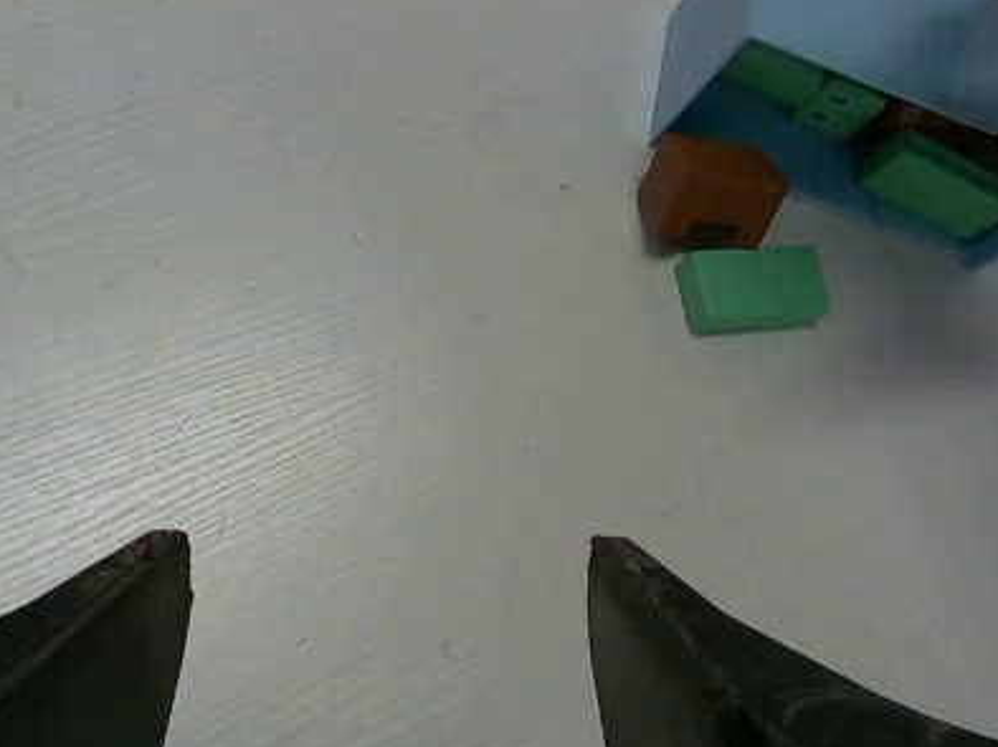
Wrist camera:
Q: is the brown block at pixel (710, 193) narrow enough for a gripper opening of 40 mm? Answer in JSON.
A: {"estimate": false}
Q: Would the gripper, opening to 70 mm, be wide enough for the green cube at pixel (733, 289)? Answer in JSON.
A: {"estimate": true}
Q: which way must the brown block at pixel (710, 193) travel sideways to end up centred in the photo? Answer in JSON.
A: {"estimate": "left"}
